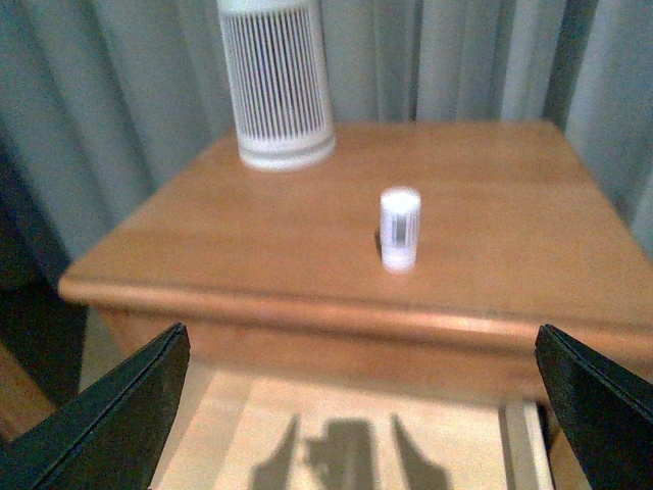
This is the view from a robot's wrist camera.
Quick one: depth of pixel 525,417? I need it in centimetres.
I'd say 35.1 centimetres.

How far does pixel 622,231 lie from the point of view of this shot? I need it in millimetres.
Estimated at 337 millimetres.

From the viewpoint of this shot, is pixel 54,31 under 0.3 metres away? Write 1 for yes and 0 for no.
0

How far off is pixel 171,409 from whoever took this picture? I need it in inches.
That's 3.6 inches.

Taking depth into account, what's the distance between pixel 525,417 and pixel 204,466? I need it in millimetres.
Around 316 millimetres, point to point.

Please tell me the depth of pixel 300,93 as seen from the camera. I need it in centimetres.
Approximately 45.8 centimetres.

